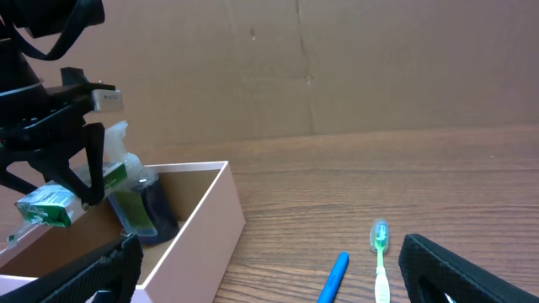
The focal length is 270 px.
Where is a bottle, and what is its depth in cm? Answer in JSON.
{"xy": [137, 199], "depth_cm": 35.6}
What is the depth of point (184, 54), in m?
0.620
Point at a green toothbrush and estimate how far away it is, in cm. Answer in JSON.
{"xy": [379, 230], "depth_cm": 31.2}
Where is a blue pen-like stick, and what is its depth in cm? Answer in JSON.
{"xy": [332, 285], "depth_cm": 26.9}
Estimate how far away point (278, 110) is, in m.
0.627
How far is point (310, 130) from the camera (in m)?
0.629
